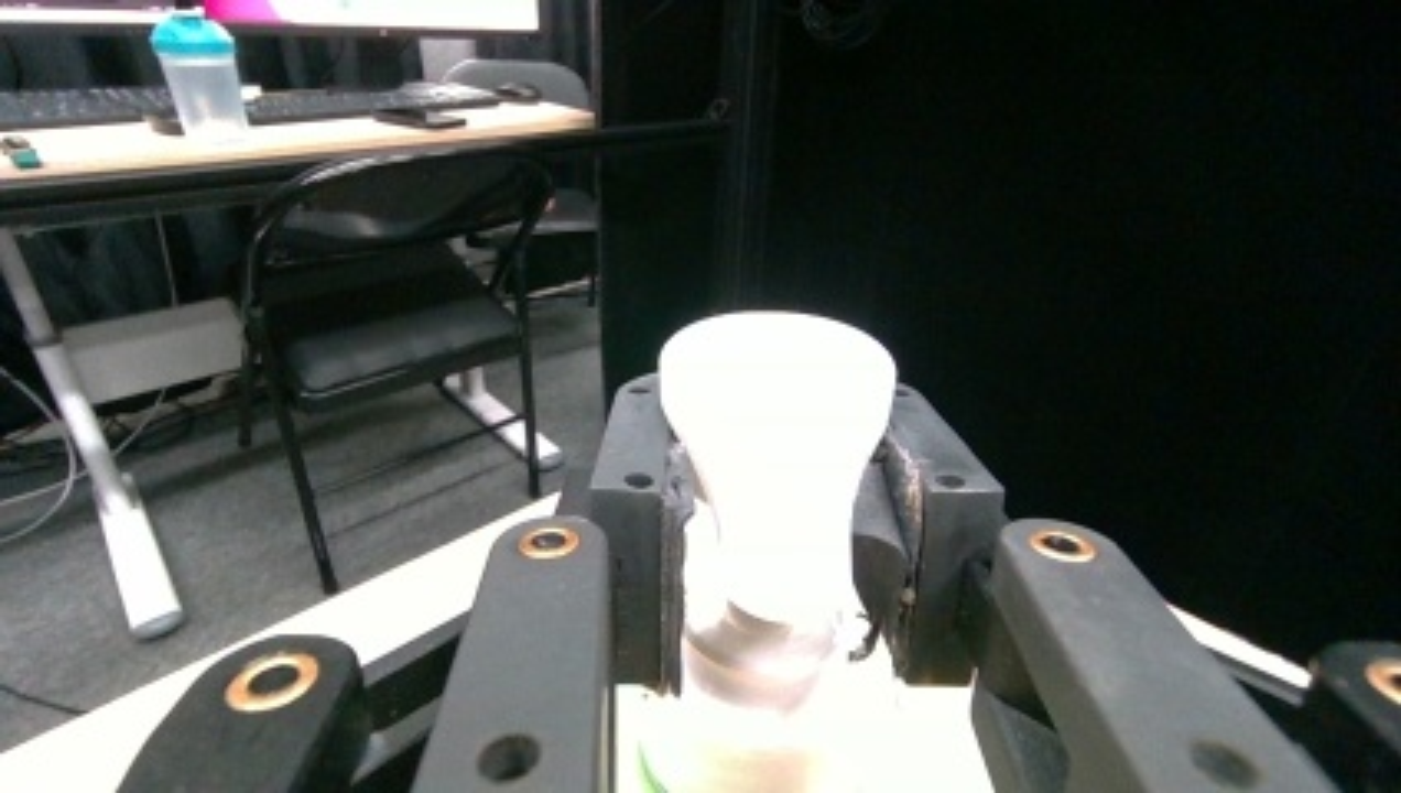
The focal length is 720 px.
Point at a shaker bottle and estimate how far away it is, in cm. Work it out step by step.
Pixel: (193, 41)
Endpoints: (168, 89), (236, 64)
Size in pixels = √((236 − 168)² + (89 − 64)²) = 72 px
Real size ≈ 8.9 cm
Depth = focal length × real size ÷ size in pixels = 720 × 8.9 ÷ 72 = 89.0 cm
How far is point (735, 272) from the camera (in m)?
1.44
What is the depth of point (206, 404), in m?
1.79
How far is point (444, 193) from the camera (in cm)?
106.4
